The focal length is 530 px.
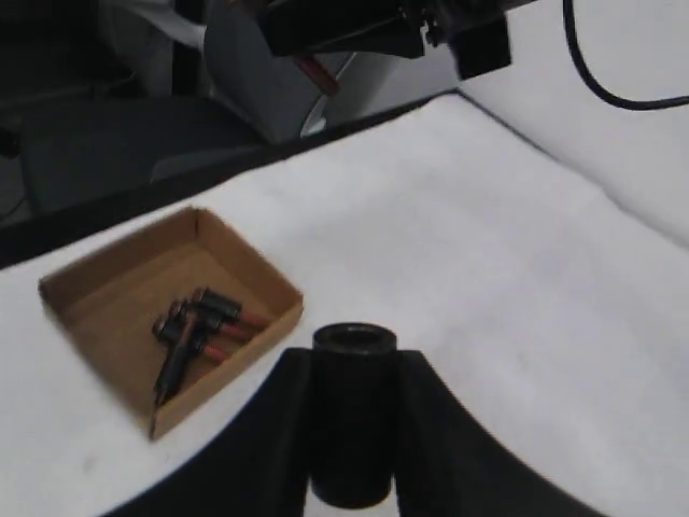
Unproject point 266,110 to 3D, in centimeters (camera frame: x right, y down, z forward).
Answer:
(-15.3, -24.3, 103.5)

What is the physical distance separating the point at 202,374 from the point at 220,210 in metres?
0.199

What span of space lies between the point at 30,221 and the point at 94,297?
0.114m

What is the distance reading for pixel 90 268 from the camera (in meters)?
0.453

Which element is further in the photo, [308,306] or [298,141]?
[298,141]

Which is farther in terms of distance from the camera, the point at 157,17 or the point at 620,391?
the point at 157,17

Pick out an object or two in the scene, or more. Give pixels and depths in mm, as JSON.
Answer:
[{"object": "black cylindrical sleeve", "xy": [354, 432], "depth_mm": 104}]

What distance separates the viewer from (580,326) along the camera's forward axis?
58.9 cm

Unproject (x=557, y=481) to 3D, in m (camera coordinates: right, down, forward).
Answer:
(0.179, 0.209, 0.455)

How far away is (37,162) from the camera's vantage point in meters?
1.026

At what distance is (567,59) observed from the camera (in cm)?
74.8

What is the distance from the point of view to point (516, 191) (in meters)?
0.742

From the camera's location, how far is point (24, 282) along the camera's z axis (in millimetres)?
463

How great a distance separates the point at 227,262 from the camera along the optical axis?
52.3cm

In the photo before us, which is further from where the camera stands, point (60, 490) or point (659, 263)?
point (659, 263)

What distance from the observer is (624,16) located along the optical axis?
2.198ft

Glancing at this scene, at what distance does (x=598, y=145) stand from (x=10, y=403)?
0.758 metres

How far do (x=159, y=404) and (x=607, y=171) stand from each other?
0.673m
